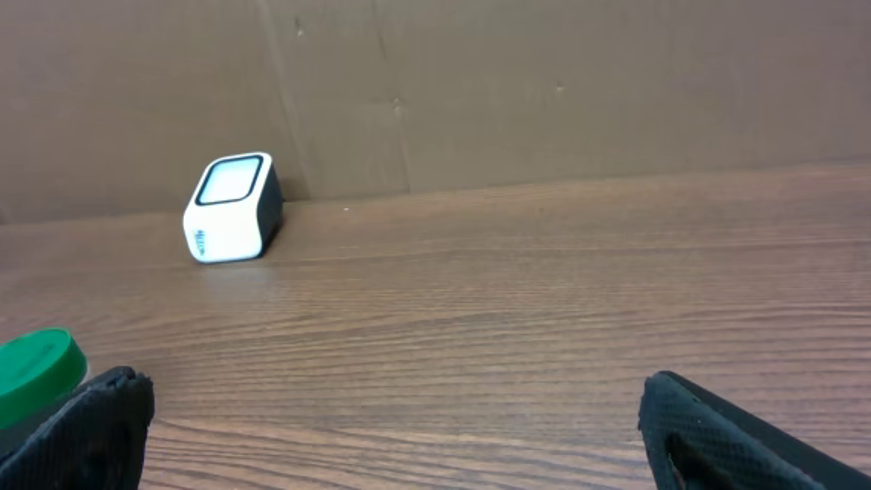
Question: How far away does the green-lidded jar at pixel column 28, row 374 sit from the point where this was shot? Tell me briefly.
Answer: Estimated at 0.297 m.

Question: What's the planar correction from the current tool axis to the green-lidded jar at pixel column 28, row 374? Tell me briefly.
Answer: Move the gripper 0.229 m left and 0.141 m down.

